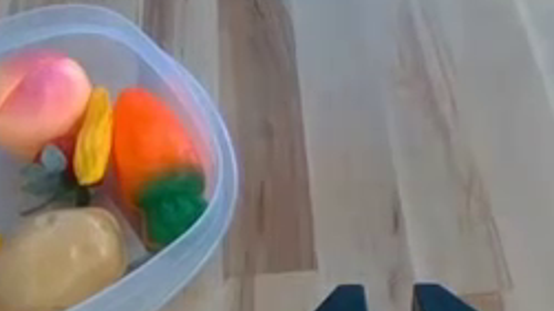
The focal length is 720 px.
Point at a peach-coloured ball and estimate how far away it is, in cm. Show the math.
Location: (34, 87)
Edges: (7, 58), (59, 137)
Size in the image = sqrt((59 - 7)**2 + (137 - 58)**2) = 95 px
Physical size ~ 4.6 cm
Depth = focal length * physical size / size in the image = 720 * 4.6 / 95 = 34.9 cm
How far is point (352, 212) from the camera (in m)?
0.348
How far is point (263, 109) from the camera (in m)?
0.385
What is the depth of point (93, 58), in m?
0.357
